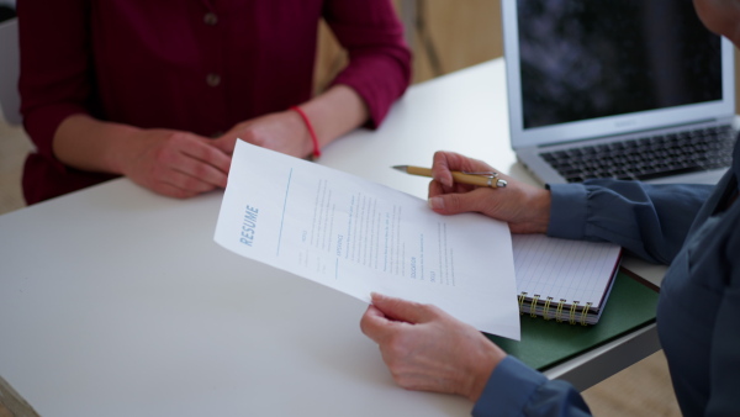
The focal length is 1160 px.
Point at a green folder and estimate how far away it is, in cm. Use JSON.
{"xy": [579, 337], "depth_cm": 112.2}
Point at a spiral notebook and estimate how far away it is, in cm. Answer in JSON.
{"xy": [564, 276], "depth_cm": 118.8}
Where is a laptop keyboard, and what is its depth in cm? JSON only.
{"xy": [646, 157], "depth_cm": 142.3}
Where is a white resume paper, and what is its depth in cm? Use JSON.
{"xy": [368, 239], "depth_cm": 114.7}
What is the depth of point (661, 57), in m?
1.464
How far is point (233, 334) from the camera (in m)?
1.136
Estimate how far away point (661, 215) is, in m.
1.258
